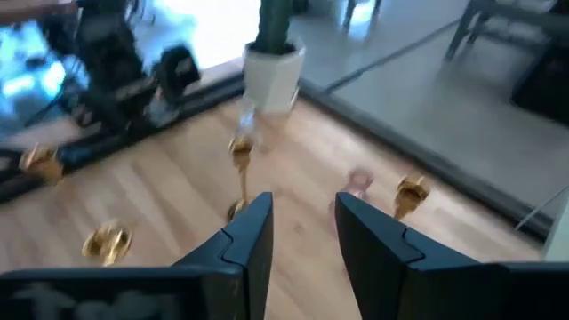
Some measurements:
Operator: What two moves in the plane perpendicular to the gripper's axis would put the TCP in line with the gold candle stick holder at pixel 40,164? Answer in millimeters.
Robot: left by 267 millimeters / down by 56 millimeters
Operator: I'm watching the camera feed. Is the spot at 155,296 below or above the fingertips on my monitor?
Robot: below
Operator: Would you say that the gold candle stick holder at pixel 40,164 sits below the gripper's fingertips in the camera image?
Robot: no
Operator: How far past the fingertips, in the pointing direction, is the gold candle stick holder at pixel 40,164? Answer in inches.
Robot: 7.3 inches
